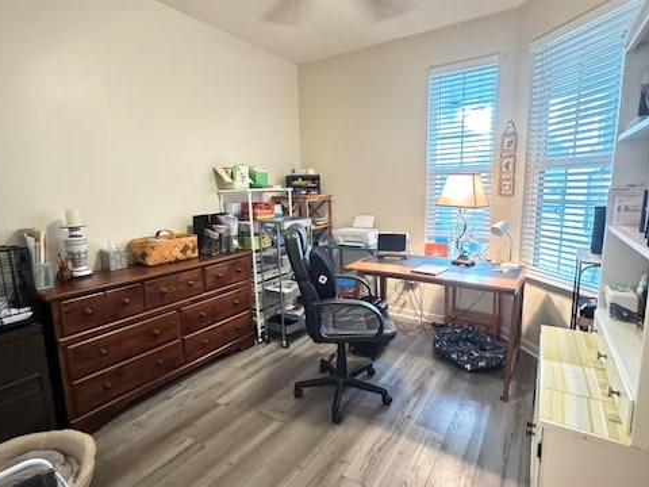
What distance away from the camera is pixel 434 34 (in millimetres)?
3136

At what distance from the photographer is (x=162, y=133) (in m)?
2.76

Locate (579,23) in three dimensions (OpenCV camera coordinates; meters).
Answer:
(1.61, -1.39, 2.31)

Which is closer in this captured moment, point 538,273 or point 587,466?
point 587,466

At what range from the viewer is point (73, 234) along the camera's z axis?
7.28 ft

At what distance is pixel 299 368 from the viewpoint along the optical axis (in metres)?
2.76

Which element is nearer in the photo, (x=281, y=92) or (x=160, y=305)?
(x=160, y=305)

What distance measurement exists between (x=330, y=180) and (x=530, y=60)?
2.02 m

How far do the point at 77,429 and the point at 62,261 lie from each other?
3.15 feet

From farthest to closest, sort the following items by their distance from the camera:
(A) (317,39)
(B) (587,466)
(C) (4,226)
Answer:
(A) (317,39) > (C) (4,226) > (B) (587,466)

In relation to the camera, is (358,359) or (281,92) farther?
(281,92)

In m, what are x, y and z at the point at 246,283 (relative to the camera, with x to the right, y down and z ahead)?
(-0.63, 0.32, 2.98)

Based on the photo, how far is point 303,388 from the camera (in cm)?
249

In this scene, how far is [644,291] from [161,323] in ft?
8.36

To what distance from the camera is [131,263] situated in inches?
102

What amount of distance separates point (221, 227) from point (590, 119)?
105 inches

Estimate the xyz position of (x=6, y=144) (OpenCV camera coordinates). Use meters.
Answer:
(-1.74, -0.54, 2.02)

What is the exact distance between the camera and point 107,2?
2362 mm

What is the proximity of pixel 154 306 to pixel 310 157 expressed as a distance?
2.34m

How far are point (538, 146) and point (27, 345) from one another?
339 cm

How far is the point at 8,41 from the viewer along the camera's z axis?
6.54ft

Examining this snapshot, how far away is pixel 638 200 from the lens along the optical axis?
156 centimetres

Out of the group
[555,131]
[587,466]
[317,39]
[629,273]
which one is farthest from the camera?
[317,39]
